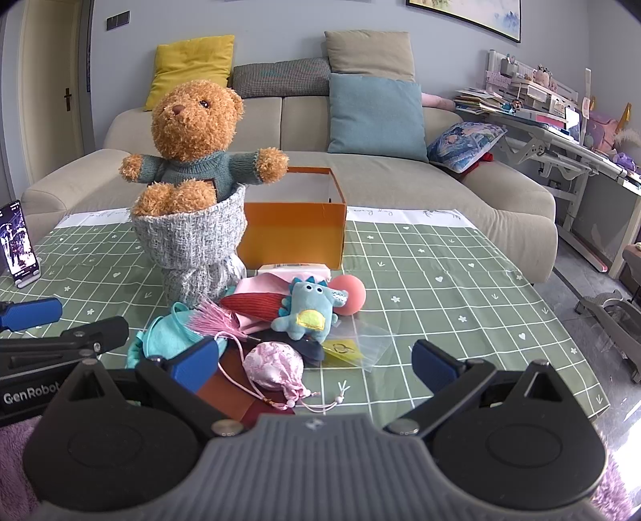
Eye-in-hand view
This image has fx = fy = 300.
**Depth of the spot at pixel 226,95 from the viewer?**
31.0 cm

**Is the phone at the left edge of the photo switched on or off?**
The phone's screen is switched on.

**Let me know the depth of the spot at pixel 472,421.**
5.4 cm

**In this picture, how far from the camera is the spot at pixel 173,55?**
112.6 cm

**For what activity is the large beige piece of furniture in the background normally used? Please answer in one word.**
Sitting

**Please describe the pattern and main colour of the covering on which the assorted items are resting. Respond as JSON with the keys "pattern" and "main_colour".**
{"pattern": "grid", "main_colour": "green"}

